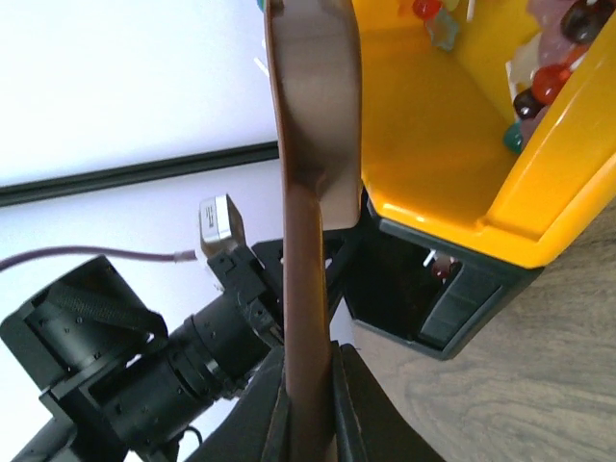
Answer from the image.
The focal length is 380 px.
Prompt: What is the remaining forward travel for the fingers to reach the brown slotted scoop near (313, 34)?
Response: The brown slotted scoop near (313, 34): 3.5 centimeters.

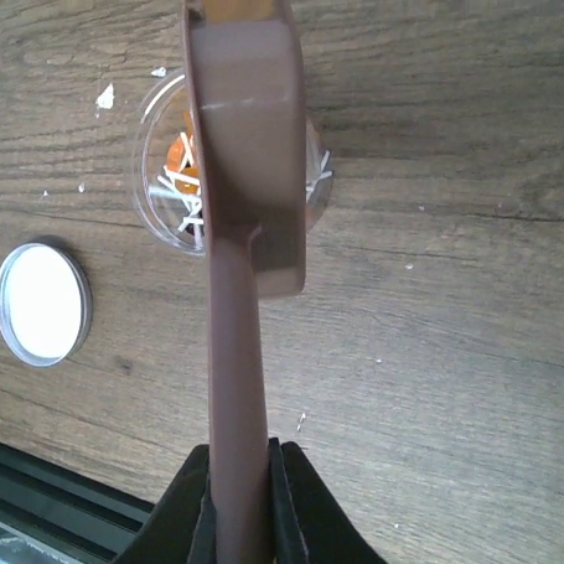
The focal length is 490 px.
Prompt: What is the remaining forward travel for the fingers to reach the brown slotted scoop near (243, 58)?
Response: The brown slotted scoop near (243, 58): 3.5 centimeters.

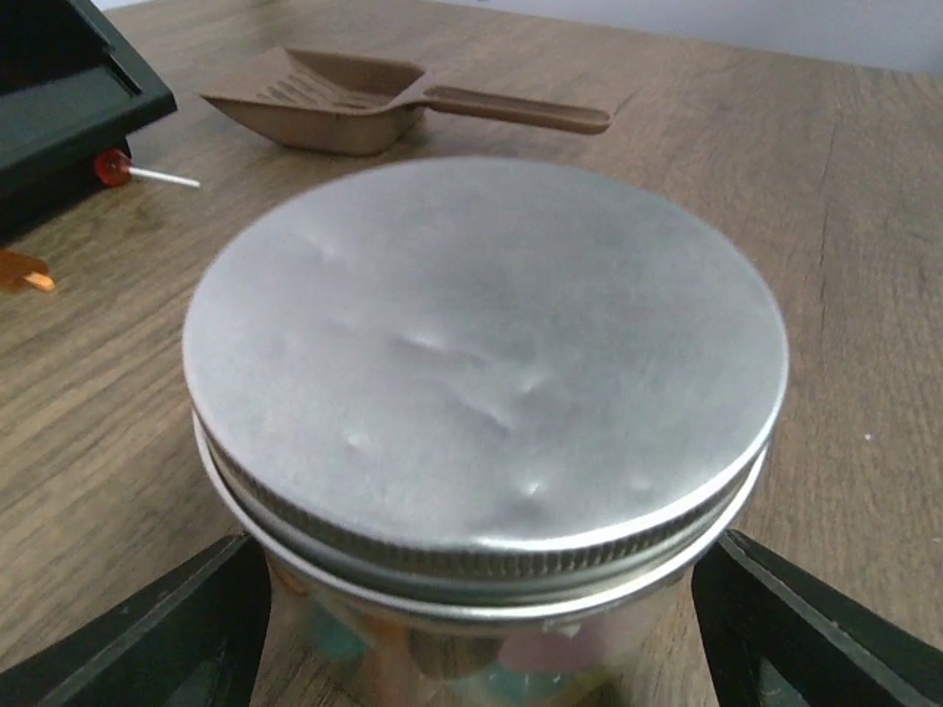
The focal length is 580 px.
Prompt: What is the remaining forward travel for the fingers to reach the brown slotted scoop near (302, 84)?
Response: The brown slotted scoop near (302, 84): 28.8 centimeters.

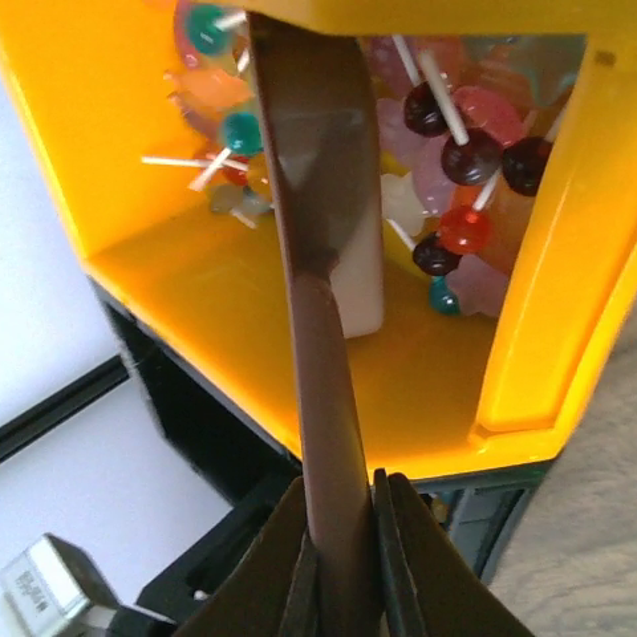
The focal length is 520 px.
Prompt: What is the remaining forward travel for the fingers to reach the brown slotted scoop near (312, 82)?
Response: The brown slotted scoop near (312, 82): 4.2 centimeters.

